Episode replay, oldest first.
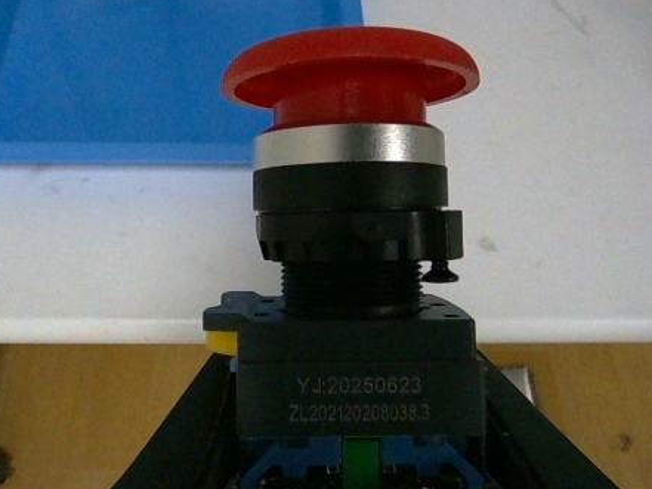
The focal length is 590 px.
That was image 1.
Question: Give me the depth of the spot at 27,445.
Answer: 99.2 centimeters

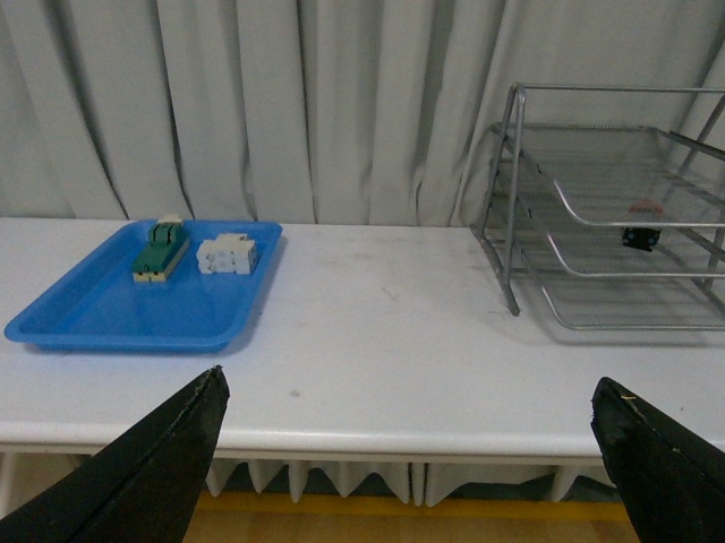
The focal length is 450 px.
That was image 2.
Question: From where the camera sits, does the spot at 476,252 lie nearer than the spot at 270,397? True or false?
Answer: False

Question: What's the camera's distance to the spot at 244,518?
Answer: 113.4 centimeters

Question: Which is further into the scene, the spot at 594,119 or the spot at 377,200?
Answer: The spot at 377,200

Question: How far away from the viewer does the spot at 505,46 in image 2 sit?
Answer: 60.8 centimeters

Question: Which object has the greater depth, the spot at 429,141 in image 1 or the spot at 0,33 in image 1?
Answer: The spot at 0,33 in image 1

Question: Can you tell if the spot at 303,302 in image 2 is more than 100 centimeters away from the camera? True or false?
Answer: False

